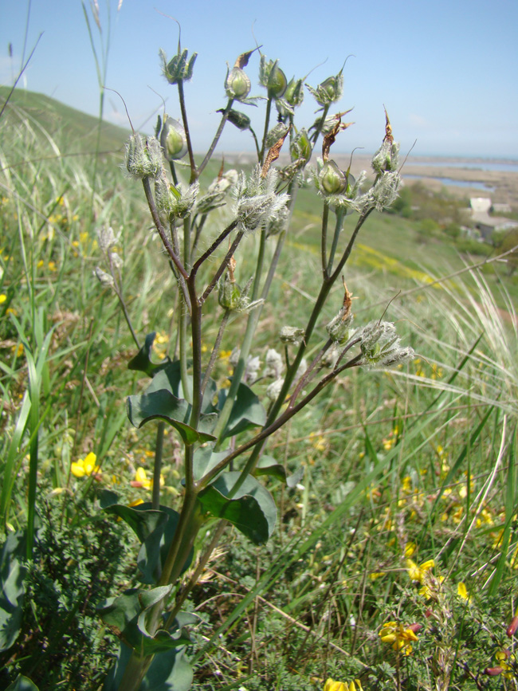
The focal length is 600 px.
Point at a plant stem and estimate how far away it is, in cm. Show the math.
Location: (162, 228)
Endpoints: (142, 178), (186, 280)
Span in pixels = √((186 - 142)² + (280 - 178)²) = 111 px
True span ≈ 3.8 cm
Depth = focal length × true span / span in pixels = 600 × 3.8 / 111 = 20.5 cm
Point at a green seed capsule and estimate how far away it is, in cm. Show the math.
Location: (173, 139)
Endpoints: (167, 115), (177, 160)
Span in pixels = √((177 - 167)² + (160 - 115)²) = 46 px
True span ≈ 2.0 cm
Depth = focal length × true span / span in pixels = 600 × 2.0 / 46 = 26.1 cm
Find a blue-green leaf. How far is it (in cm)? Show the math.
Location: (135, 621)
Endpoints: (107, 600), (180, 646)
Span in pixels = √((180 - 107)² + (646 - 600)²) = 86 px
True span ≈ 3.4 cm
Depth = focal length × true span / span in pixels = 600 × 3.4 / 86 = 23.7 cm
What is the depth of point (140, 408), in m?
0.243
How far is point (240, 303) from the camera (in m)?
0.235
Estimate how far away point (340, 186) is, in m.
0.234
